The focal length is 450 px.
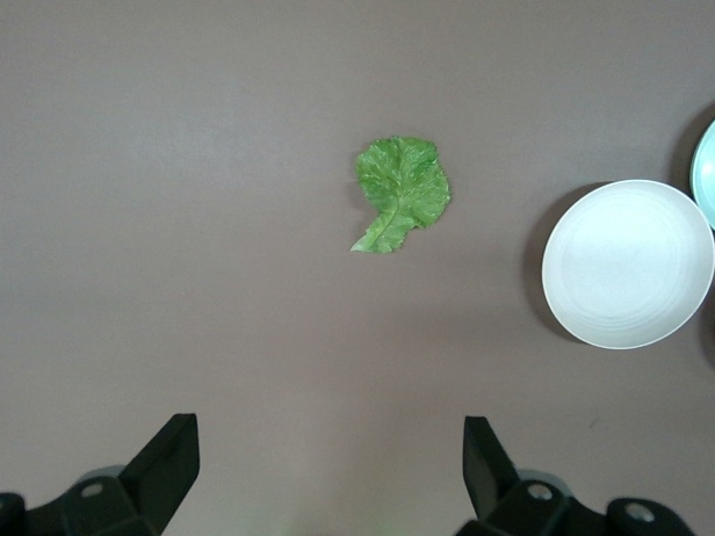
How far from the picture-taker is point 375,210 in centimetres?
60.7

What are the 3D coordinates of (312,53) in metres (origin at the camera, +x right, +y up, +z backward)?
(-0.057, 0.274, -0.575)

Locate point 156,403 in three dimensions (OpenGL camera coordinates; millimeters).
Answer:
(-295, -198, -655)

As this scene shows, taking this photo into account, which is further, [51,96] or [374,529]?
[374,529]

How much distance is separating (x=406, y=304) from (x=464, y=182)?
7.18 inches

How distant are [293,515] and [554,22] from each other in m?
0.780

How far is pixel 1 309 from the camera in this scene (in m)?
0.635

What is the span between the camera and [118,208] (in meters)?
0.610

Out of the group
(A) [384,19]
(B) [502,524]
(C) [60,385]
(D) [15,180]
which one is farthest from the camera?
(C) [60,385]

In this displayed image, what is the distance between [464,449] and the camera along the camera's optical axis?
149mm

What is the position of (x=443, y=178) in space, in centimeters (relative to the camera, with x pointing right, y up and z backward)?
(11.3, 11.7, -58.8)

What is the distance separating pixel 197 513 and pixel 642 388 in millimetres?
688

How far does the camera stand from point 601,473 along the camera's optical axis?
26.04 inches

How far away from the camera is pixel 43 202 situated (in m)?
0.610

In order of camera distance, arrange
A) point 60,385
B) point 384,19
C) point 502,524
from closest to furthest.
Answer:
point 502,524, point 384,19, point 60,385

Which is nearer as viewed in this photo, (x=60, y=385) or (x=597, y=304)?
(x=597, y=304)

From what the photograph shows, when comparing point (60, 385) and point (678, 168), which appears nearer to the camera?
point (678, 168)

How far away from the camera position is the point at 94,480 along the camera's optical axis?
110mm

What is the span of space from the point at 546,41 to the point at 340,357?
19.60 inches

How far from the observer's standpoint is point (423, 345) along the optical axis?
2.084ft

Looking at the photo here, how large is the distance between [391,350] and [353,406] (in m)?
0.101

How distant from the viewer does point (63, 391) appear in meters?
0.654

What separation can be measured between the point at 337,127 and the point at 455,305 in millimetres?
290
